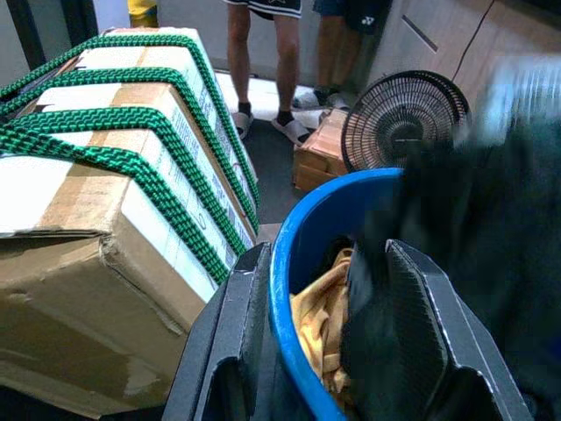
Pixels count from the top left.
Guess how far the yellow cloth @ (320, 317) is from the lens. about 32.1 cm
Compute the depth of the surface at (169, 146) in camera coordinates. about 19.3 cm
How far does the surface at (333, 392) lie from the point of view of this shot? about 29.4 cm
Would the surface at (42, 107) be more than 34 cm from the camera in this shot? no
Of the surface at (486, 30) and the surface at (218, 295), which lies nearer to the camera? the surface at (218, 295)
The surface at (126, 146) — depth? about 16.9 cm
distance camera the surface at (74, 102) about 19.6 cm
